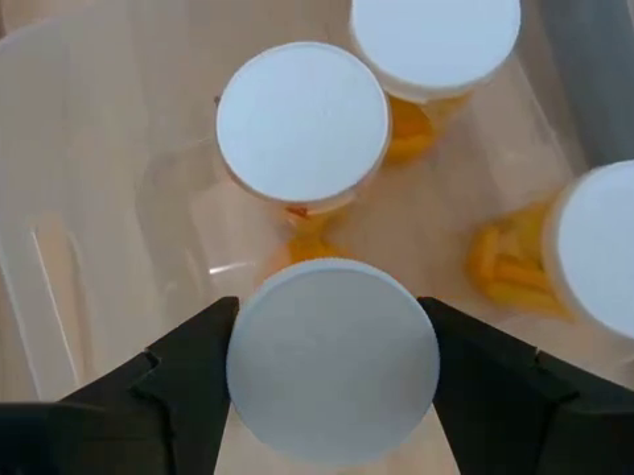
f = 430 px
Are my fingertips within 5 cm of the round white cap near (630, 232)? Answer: No.
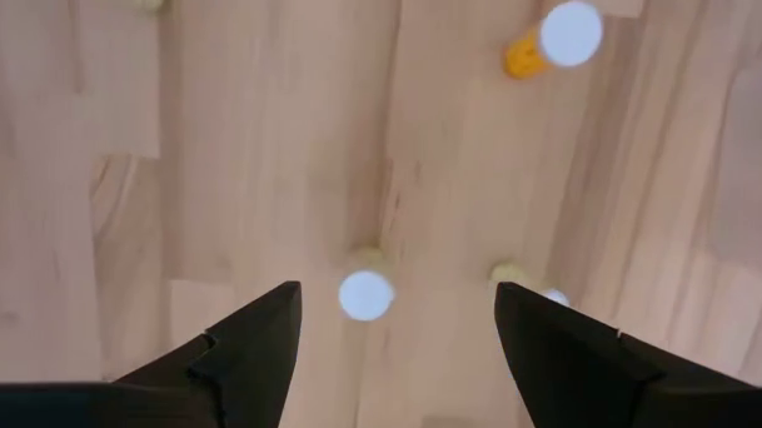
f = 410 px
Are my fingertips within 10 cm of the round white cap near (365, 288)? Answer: Yes.
